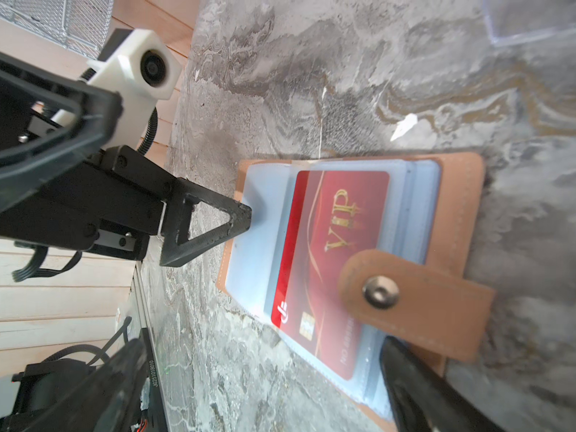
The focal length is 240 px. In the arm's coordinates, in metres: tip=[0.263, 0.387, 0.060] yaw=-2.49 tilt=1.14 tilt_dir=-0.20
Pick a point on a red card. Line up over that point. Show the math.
Red card: at (337, 244)
Going straight down, the gripper lands at: (324, 342)
Offset right in the picture ≈ 0.013 m
Offset up in the picture ≈ 0.042 m
Picture right, in the arm's axes = (cos(yaw), sin(yaw)) = (cos(-2.49), sin(-2.49)) = (-0.795, -0.606)
Picture up, in the arm's axes = (-sin(yaw), cos(yaw)) = (0.606, -0.795)
Move = offset right * picture right + offset up * picture up = 0.013 * (-0.795, -0.606) + 0.042 * (0.606, -0.795) = (0.015, -0.041) m
New position = tip + move = (0.263, 0.387) + (0.015, -0.041) = (0.278, 0.346) m
Distance to move = sqrt(0.015^2 + (-0.041)^2) = 0.044 m
Lined up to begin with (within 0.02 m)? 0.044 >= 0.02, so no
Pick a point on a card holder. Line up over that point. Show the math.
Card holder: at (457, 209)
Going straight down, the gripper lands at: (324, 342)
Offset right in the picture ≈ 0.059 m
Offset up in the picture ≈ 0.048 m
Picture right, in the arm's axes = (cos(yaw), sin(yaw)) = (cos(-2.49), sin(-2.49)) = (-0.795, -0.606)
Picture up, in the arm's axes = (-sin(yaw), cos(yaw)) = (0.606, -0.795)
Move = offset right * picture right + offset up * picture up = 0.059 * (-0.795, -0.606) + 0.048 * (0.606, -0.795) = (-0.018, -0.074) m
New position = tip + move = (0.263, 0.387) + (-0.018, -0.074) = (0.245, 0.313) m
Distance to move = sqrt((-0.018)^2 + (-0.074)^2) = 0.076 m
Lined up to begin with (within 0.02 m)? 0.076 >= 0.02, so no
